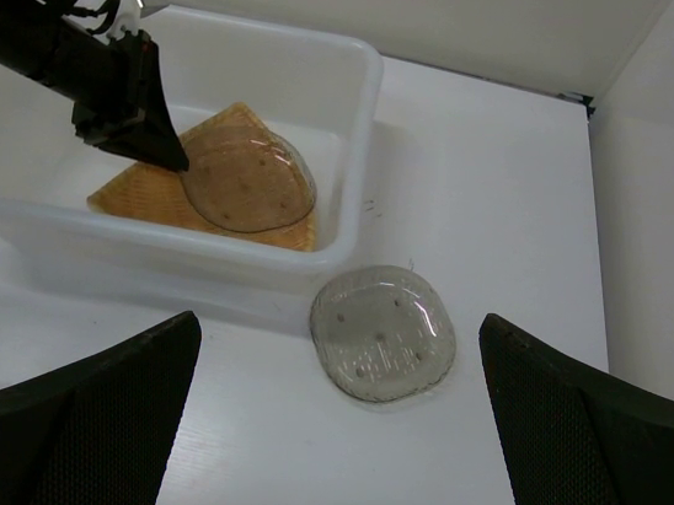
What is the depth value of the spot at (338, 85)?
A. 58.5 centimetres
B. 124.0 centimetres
A
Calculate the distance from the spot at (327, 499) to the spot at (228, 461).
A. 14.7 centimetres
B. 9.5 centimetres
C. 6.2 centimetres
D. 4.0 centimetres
B
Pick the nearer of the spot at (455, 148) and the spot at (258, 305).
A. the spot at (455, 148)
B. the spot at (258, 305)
B
